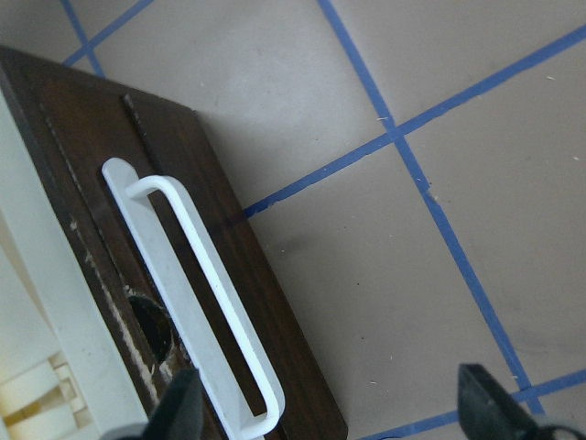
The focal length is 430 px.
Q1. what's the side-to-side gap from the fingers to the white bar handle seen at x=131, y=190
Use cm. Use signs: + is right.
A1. -10.9

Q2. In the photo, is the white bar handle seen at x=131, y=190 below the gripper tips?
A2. no

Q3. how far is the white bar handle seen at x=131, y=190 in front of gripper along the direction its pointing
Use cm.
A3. 9.5

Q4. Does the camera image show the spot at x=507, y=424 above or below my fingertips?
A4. below

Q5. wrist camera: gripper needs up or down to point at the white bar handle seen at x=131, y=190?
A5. up

